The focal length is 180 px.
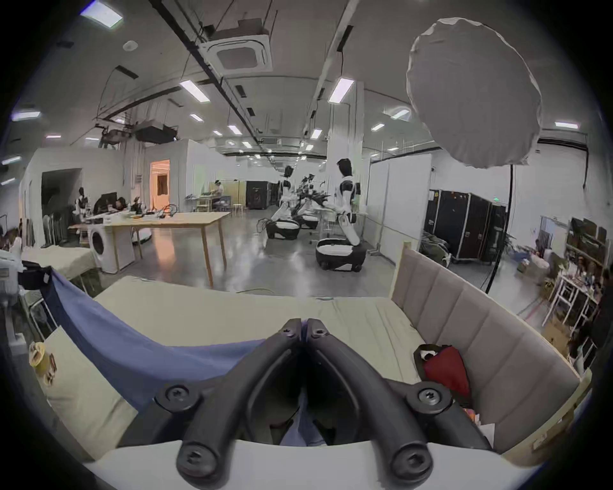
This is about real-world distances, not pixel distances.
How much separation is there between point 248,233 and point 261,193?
401.1 cm

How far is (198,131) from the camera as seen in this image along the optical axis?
637.9 centimetres

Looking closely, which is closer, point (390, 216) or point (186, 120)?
point (390, 216)

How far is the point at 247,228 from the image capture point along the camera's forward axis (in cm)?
467.8

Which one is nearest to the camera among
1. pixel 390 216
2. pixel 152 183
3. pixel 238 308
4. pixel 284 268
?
pixel 238 308

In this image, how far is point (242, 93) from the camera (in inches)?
201.85

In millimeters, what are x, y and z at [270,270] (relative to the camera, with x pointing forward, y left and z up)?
(2431, 493, -350)

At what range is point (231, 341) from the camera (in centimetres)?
65.3

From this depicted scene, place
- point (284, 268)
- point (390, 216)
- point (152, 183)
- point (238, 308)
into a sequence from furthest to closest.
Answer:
point (152, 183), point (390, 216), point (284, 268), point (238, 308)

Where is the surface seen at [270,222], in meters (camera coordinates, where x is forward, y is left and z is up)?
(3.699, 0.742, 0.477)

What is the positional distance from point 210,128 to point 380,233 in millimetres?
8352

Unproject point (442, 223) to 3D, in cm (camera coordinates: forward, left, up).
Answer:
(325.9, -301.4, 47.9)

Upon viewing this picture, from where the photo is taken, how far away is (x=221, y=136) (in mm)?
6730

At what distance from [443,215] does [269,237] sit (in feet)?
12.724

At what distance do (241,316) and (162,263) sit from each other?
2.434 meters

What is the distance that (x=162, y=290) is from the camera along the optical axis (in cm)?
90.3

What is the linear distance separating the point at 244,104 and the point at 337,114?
432.7cm

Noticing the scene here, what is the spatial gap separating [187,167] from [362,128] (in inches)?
247.38

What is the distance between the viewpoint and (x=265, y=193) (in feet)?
24.988

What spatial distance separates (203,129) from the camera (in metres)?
6.389

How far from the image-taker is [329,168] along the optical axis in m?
5.370

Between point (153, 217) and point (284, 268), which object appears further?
point (284, 268)

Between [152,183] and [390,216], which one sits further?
[152,183]
